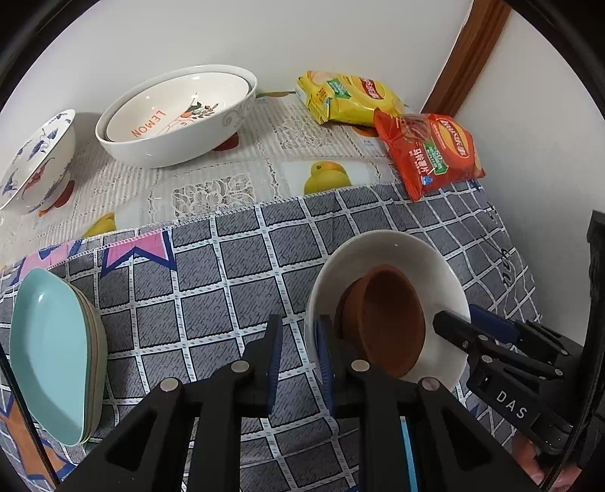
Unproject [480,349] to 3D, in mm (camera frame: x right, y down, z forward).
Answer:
(105, 50, 97)

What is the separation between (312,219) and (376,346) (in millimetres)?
124

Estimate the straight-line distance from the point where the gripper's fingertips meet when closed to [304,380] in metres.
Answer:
0.057

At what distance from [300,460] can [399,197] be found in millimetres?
278

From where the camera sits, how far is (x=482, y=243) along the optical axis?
0.771 feet

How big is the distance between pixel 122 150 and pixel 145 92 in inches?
5.89

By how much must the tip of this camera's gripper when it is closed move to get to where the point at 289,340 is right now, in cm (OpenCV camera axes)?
(-0.7, 2.3, 3.6)

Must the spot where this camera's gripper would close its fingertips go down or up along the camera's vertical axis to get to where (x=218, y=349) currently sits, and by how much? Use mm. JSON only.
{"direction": "down", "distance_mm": 29}

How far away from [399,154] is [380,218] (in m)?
0.086

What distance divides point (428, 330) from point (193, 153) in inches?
10.43

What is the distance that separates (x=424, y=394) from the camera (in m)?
0.060

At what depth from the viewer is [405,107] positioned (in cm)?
38.3

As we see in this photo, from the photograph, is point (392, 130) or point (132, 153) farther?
point (392, 130)

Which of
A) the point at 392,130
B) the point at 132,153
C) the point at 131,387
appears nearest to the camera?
the point at 131,387

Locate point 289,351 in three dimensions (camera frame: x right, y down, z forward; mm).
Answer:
(-7, 65, 163)

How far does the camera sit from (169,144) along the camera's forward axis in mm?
162

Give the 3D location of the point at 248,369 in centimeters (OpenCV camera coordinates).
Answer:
(-1.7, 3.6, 7.3)

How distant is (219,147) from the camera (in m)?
0.238

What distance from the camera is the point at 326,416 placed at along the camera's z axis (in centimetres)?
14.1

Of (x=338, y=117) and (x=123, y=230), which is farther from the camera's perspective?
(x=338, y=117)

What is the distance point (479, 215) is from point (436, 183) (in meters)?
0.112

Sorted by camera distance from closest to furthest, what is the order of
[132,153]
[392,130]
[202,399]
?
[202,399] → [132,153] → [392,130]

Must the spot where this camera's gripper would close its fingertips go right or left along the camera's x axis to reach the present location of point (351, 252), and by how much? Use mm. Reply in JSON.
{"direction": "right", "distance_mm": 34}

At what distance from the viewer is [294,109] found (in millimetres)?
294

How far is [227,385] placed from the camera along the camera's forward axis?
64 mm

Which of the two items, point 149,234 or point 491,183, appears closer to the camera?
point 149,234

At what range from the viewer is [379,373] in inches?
2.85
